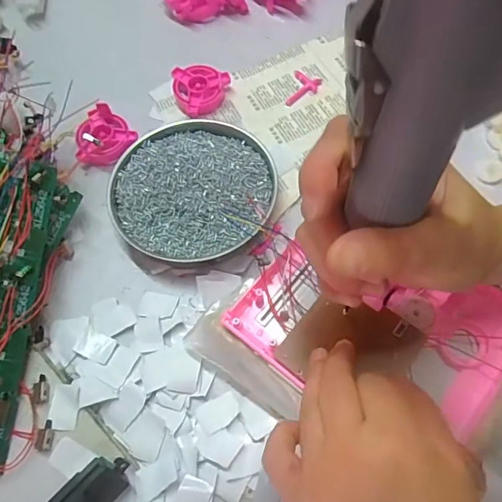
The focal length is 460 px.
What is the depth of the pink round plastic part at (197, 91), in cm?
43.5
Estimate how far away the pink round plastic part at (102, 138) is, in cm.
41.2
